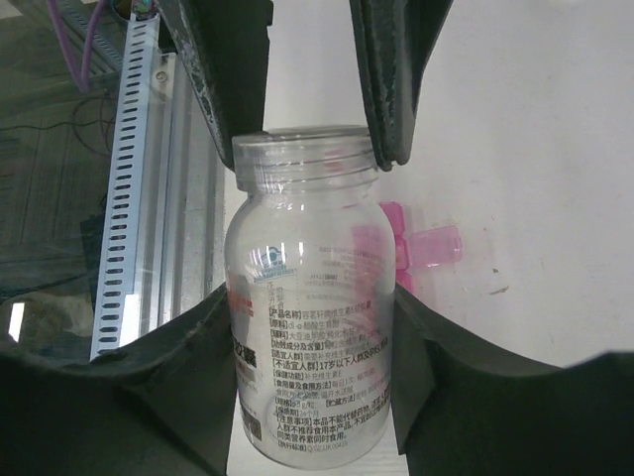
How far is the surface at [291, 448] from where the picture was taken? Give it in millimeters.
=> about 111 millimeters
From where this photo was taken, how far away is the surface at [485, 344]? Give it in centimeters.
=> about 8.6 centimeters
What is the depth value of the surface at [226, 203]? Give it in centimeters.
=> about 36.4 centimeters
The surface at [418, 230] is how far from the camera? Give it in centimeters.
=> about 32.9 centimeters
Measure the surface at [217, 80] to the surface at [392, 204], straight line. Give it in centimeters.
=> about 23.4 centimeters
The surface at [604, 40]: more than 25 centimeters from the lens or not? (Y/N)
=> Y
